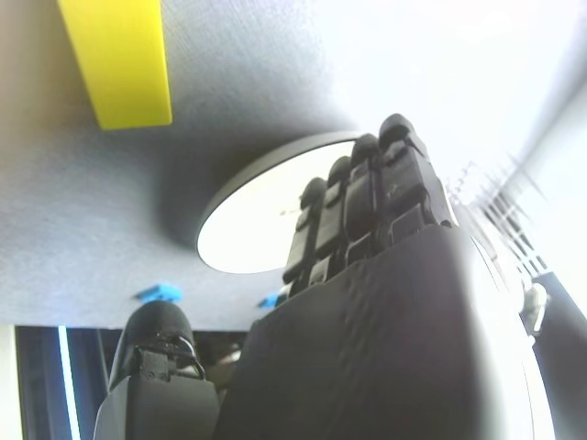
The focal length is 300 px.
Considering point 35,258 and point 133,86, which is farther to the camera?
point 35,258

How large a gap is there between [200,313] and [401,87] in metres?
0.394

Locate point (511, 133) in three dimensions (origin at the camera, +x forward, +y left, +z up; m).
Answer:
(0.364, -0.239, 0.122)

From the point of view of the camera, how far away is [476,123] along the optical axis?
30.7cm

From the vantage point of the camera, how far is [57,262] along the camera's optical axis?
21.3 cm

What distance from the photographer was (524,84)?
285 millimetres

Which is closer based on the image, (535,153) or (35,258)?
(35,258)

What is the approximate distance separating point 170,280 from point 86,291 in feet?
0.236

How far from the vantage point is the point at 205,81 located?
0.147 m

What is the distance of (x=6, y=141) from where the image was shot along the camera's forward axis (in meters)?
0.127

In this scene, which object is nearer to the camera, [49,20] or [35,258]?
[49,20]

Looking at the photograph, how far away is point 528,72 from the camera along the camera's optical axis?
0.892 feet

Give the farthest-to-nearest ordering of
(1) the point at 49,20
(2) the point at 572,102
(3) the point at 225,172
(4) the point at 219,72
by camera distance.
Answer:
(2) the point at 572,102 > (3) the point at 225,172 > (4) the point at 219,72 > (1) the point at 49,20

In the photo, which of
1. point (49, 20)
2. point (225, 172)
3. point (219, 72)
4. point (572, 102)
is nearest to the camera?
point (49, 20)

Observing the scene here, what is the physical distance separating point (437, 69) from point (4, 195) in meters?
0.273

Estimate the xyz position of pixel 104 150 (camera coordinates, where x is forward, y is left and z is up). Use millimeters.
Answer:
(154, 108, 43)

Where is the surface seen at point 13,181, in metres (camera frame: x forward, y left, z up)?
(0.144, 0.147, 0.026)

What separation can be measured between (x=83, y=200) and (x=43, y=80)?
0.079 m

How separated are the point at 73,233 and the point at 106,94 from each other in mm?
122

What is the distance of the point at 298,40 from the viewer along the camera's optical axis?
0.495 ft

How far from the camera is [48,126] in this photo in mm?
130

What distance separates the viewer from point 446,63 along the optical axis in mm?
215

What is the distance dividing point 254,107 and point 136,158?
0.071m
